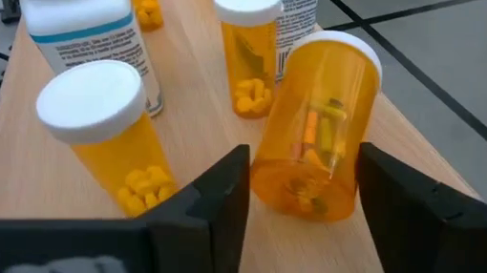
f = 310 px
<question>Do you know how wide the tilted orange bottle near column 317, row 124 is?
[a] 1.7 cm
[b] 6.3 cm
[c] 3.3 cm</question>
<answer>c</answer>
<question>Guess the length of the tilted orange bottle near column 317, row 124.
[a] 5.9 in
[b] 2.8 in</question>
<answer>b</answer>
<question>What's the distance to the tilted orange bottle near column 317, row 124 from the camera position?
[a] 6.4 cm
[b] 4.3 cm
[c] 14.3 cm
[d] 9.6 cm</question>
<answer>d</answer>
